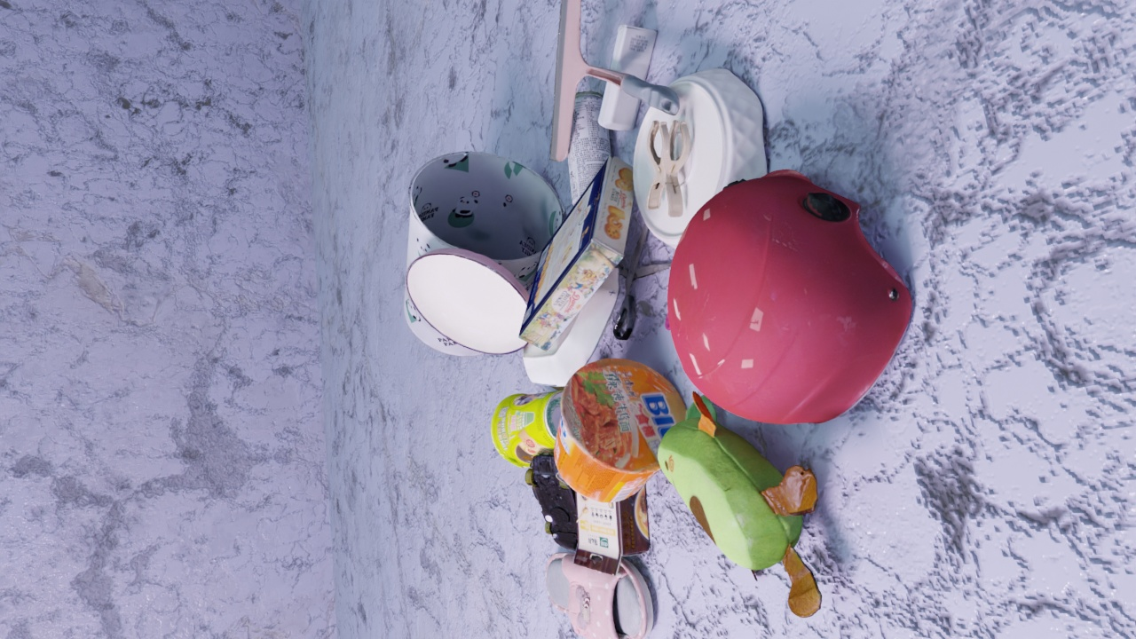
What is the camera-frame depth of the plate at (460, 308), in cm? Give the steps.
Edge pixels: (406, 276), (526, 343)
Actual size across the view ~ 18.8 cm
Size in the image = sqrt((526 - 406)**2 + (343 - 276)**2) = 137 px
Focal length ~ 810 px
Depth = focal length * actual size / size in the image = 810 * 18.8 / 137 = 111.2 cm
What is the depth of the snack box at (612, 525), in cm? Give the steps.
Edge pixels: (645, 486), (576, 563)
Actual size across the view ~ 13.3 cm
Size in the image = sqrt((645 - 576)**2 + (563 - 486)**2) = 103 px
Depth = focal length * actual size / size in the image = 810 * 13.3 / 103 = 104.6 cm
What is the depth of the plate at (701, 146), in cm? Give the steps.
Edge pixels: (636, 201), (760, 100)
Actual size across the view ~ 17.6 cm
Size in the image = sqrt((760 - 636)**2 + (201 - 100)**2) = 160 px
Depth = focal length * actual size / size in the image = 810 * 17.6 / 160 = 89.1 cm
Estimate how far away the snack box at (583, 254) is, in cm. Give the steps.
Edge pixels: (631, 169), (522, 340)
Actual size across the view ~ 24.6 cm
Size in the image = sqrt((631 - 522)**2 + (340 - 169)**2) = 203 px
Depth = focal length * actual size / size in the image = 810 * 24.6 / 203 = 98.2 cm
